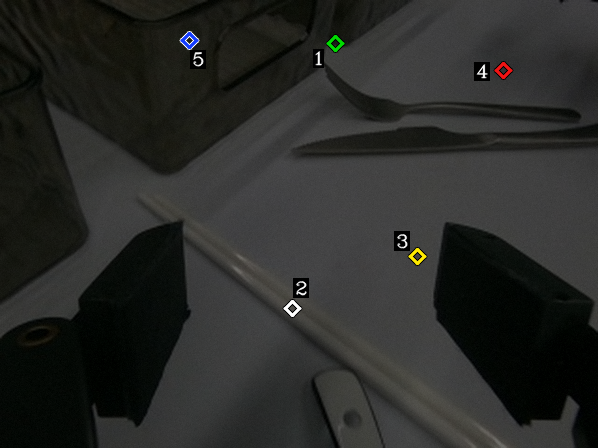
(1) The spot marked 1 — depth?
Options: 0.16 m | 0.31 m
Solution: 0.31 m
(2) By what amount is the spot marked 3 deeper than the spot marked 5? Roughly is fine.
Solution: 0.04 m
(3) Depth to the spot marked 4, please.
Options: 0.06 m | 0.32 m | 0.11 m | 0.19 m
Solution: 0.32 m
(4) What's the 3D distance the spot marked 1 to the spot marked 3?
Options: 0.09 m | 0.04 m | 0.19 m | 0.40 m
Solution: 0.19 m
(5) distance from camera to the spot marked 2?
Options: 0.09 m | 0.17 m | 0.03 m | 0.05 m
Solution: 0.17 m
